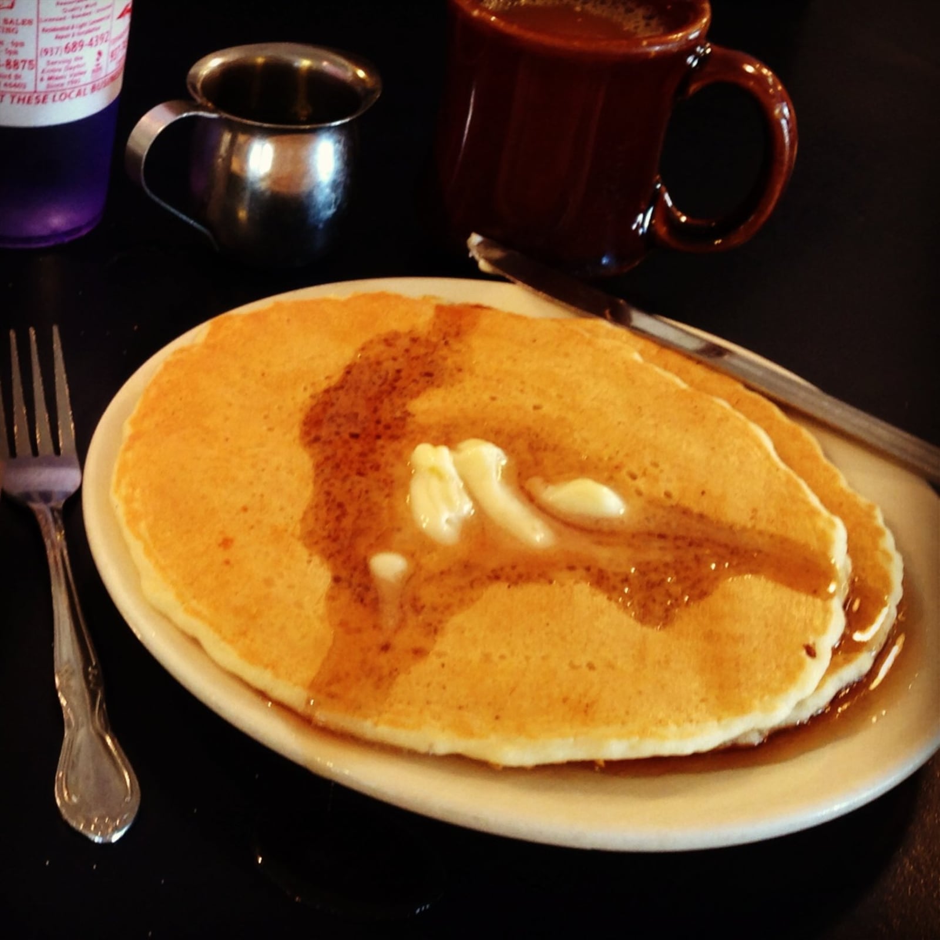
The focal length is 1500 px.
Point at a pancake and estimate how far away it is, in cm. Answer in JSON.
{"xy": [491, 599], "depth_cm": 37.7}
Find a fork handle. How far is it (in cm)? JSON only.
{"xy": [83, 711], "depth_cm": 36.5}
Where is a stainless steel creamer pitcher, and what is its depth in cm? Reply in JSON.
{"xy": [266, 148], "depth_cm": 48.5}
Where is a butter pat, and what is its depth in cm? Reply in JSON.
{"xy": [498, 493], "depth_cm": 40.2}
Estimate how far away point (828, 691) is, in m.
0.37
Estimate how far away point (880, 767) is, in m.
0.36
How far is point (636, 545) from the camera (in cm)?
39.8
